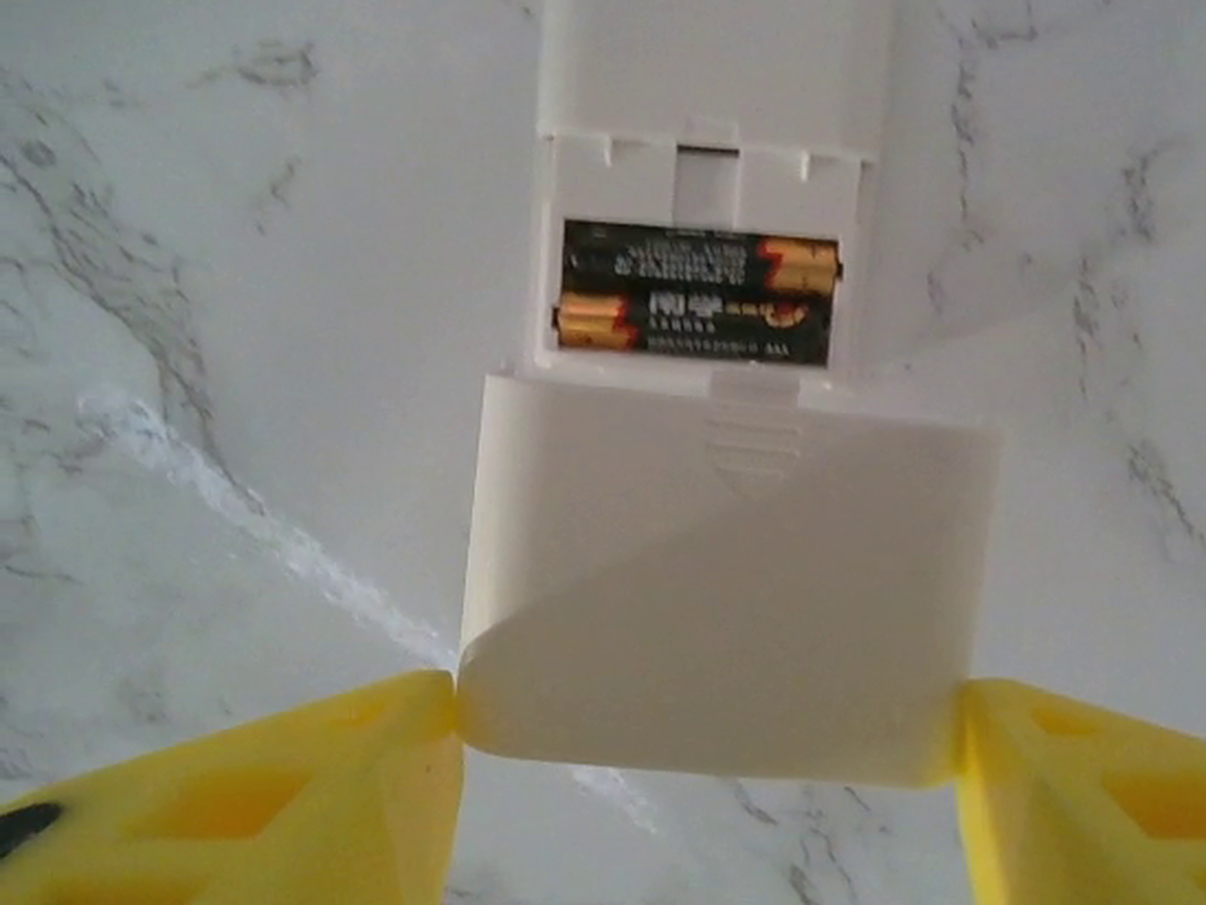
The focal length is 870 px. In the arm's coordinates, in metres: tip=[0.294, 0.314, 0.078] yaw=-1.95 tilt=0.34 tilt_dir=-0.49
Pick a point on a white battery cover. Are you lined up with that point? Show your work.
White battery cover: at (726, 576)
Going straight down, the gripper lands at: (707, 712)
Offset right in the picture ≈ 0.002 m
Offset up in the picture ≈ 0.016 m
Picture right, in the arm's axes = (cos(yaw), sin(yaw)) = (cos(-1.95), sin(-1.95)) = (-0.370, -0.929)
Picture up, in the arm's axes = (-sin(yaw), cos(yaw)) = (0.929, -0.370)
Move = offset right × picture right + offset up × picture up = 0.002 × (-0.370, -0.929) + 0.016 × (0.929, -0.370) = (0.014, -0.008) m
New position = tip + move = (0.294, 0.314) + (0.014, -0.008) = (0.308, 0.306) m
Distance to move = √(0.014² + (-0.008)²) = 0.016 m
Lined up (within 0.02 m)? 0.016 < 0.02, so yes
